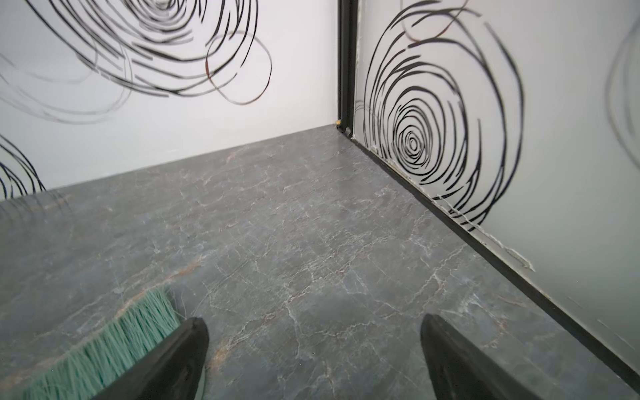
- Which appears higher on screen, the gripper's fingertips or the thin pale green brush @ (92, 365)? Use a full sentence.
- The gripper's fingertips are higher in the photo.
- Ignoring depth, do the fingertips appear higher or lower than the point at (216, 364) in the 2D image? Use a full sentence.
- The fingertips are higher in the 2D image.
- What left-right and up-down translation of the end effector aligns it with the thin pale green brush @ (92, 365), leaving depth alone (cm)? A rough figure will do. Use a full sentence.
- In the plane normal to the approach direction, the tool must move to align with the thin pale green brush @ (92, 365) by 17cm to the left and 10cm down.
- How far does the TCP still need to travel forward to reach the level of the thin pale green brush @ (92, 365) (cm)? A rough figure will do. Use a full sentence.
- Measured along the approach axis, the fingertips are short of the thin pale green brush @ (92, 365) by 4cm.
